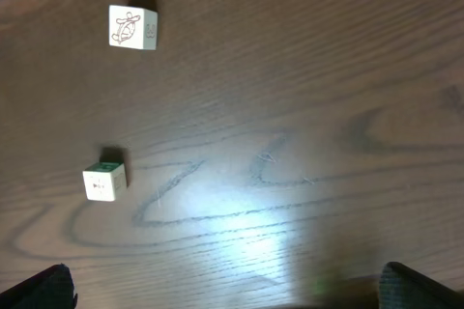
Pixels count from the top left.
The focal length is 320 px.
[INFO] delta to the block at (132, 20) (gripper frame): left by 2.8 inches / up by 3.1 inches / forward by 7.8 inches
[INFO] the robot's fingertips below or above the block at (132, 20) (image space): below
